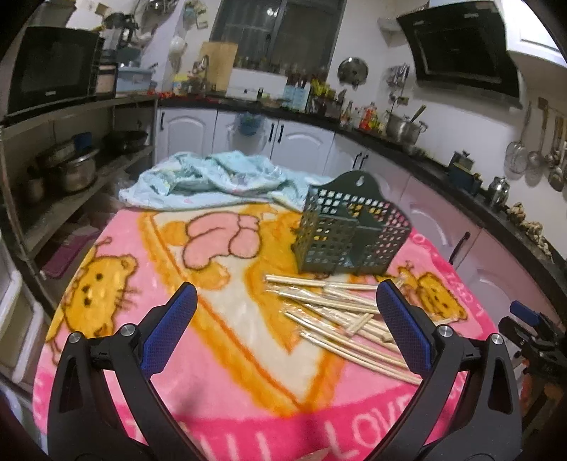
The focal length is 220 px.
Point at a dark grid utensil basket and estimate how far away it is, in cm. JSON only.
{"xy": [353, 231], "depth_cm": 30.7}
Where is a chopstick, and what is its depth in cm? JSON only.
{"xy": [314, 338], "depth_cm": 24.0}
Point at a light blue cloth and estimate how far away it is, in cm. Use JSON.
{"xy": [184, 181], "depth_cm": 43.9}
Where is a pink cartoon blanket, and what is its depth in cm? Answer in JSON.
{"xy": [251, 391], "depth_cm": 17.0}
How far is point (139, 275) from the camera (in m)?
0.253
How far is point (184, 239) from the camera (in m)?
0.342
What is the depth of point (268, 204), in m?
0.512
